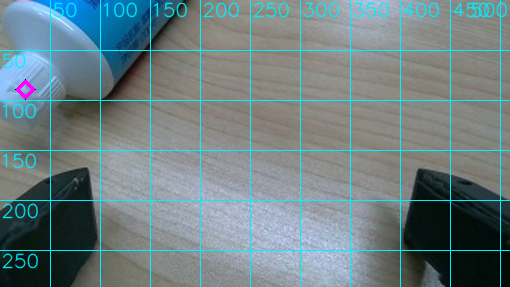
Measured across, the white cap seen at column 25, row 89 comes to 2.1 centimetres.
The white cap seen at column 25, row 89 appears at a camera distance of 9.0 centimetres.
